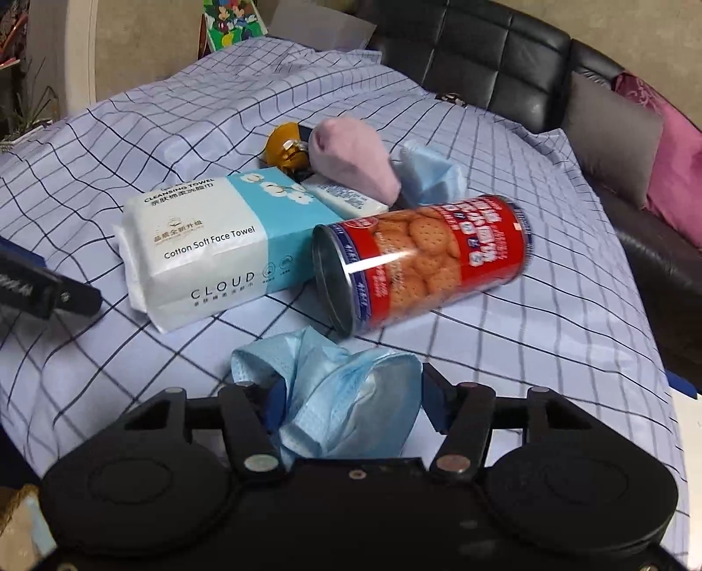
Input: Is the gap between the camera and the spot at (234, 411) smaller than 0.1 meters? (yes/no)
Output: yes
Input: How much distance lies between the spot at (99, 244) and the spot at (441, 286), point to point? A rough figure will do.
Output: My estimate is 0.27 meters.
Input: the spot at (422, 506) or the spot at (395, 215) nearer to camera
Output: The nearer one is the spot at (422, 506).
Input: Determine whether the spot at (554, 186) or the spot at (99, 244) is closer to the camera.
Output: Pretty sure it's the spot at (99, 244).
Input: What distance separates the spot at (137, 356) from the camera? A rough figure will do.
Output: Close to 0.16 meters.
